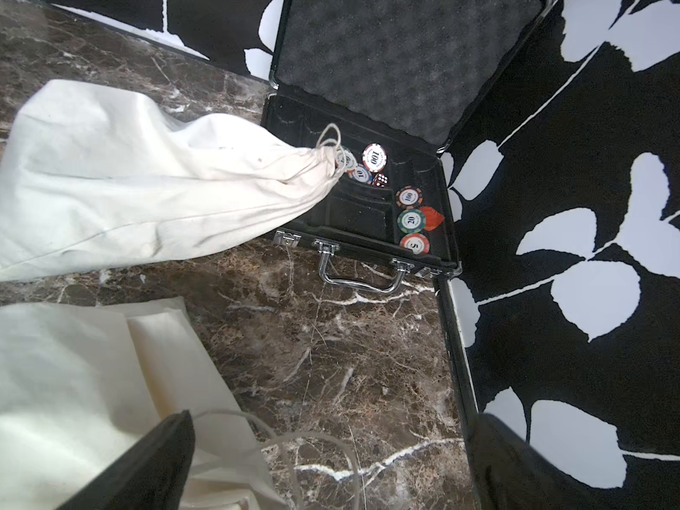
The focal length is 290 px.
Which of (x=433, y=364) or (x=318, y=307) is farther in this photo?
(x=433, y=364)

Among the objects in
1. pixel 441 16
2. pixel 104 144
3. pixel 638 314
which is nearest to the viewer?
pixel 104 144

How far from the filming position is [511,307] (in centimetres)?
40.7

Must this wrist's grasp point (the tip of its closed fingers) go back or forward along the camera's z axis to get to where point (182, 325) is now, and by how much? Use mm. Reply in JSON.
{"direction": "forward", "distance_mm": 87}

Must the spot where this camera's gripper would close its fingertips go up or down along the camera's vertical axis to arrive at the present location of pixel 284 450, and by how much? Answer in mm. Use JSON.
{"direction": "down", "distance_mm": 114}

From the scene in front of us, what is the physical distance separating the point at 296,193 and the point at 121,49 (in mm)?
343

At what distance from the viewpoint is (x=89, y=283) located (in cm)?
24.6

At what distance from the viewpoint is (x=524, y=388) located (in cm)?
37.5

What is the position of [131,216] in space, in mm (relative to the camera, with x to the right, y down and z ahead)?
(-154, -26, 203)

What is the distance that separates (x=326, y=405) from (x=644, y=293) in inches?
12.81

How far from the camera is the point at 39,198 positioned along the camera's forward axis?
0.185 metres

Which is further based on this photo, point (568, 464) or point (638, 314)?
point (568, 464)

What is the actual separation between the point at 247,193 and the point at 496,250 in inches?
14.77

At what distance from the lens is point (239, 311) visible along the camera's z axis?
29.1 centimetres

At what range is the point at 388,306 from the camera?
14.66 inches

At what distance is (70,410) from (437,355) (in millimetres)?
357

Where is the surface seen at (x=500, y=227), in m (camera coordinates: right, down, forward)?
(0.239, -0.037, 0.439)

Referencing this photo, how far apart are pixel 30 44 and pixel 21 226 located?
281mm

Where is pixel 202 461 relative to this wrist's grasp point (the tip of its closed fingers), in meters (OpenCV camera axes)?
(-0.066, 0.045, 0.046)

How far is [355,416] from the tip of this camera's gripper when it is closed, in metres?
0.229

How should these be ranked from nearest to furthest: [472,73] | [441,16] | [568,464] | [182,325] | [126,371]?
[126,371] < [182,325] < [568,464] < [441,16] < [472,73]

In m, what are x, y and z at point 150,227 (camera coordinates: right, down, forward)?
(-0.145, -0.019, 0.211)

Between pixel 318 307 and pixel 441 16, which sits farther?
pixel 441 16

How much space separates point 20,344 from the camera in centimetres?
13.1

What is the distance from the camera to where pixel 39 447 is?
0.361 feet

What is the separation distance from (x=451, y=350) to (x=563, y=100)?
1.088 ft

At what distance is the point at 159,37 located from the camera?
1.374 feet
